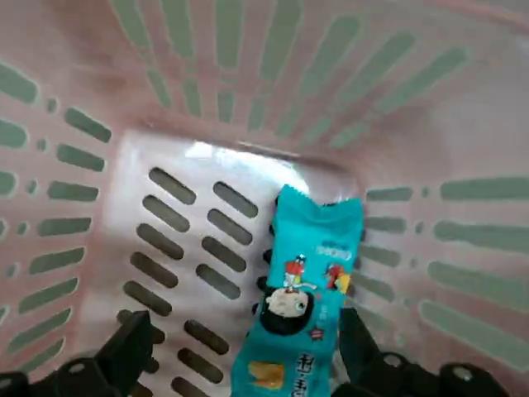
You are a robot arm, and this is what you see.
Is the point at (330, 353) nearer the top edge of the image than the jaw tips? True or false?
False.
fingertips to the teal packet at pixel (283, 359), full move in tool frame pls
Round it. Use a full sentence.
The hand-frame displacement from the fingertips to the teal packet at pixel (283, 359) is 2 cm to the right, 4 cm down and 2 cm forward.
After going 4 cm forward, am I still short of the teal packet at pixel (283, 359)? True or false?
false
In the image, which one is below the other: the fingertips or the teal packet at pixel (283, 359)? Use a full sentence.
The teal packet at pixel (283, 359) appears below the fingertips in the image.
